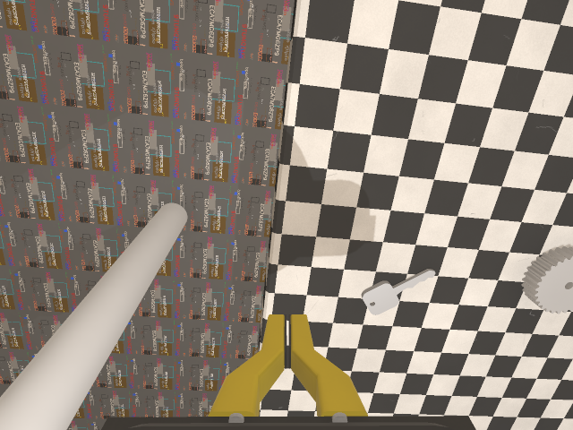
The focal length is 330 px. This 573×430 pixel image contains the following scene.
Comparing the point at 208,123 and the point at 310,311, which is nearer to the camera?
the point at 310,311

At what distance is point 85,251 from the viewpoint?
108.5 cm

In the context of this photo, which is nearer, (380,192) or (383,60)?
(383,60)

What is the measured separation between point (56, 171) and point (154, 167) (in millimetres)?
286

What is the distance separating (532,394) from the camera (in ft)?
0.985

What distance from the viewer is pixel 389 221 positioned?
0.749ft

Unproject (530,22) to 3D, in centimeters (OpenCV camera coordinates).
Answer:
(13.8, -10.9, 18.8)

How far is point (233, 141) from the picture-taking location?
3.225 ft

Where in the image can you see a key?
(389, 293)

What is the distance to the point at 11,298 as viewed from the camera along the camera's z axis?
3.718 feet

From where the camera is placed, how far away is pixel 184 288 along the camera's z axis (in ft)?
3.802

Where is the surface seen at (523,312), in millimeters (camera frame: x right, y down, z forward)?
(189, 78, 264)

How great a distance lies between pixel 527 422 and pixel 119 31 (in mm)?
1094

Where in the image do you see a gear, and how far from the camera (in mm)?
[551, 280], 238 mm

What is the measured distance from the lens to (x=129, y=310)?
2.003ft

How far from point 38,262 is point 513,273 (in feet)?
4.271

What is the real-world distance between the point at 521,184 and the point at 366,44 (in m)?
0.142

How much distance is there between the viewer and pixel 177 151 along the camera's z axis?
38.75 inches

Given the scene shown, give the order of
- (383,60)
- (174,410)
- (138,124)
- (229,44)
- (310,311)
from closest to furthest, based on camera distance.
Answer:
(383,60)
(310,311)
(229,44)
(138,124)
(174,410)
